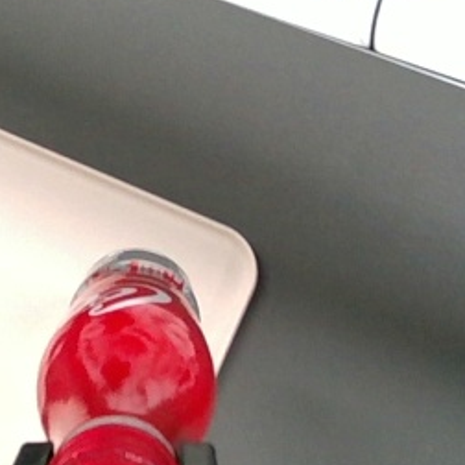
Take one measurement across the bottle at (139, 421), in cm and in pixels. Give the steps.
Physical size ≈ 4.1 cm
Endpoints: (43, 421), (209, 421)
Size in pixels = 209 − 43 = 166 px
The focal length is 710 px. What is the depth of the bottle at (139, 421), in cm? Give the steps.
Depth = focal length × physical size ÷ size in pixels = 710 × 4.1 ÷ 166 = 17.5 cm
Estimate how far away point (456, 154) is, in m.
0.538
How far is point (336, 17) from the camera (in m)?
0.568
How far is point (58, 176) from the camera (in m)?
0.556
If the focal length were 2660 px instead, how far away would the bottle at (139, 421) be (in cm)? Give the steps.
Depth = focal length × physical size ÷ size in pixels = 2660 × 4.1 ÷ 166 = 65.7 cm
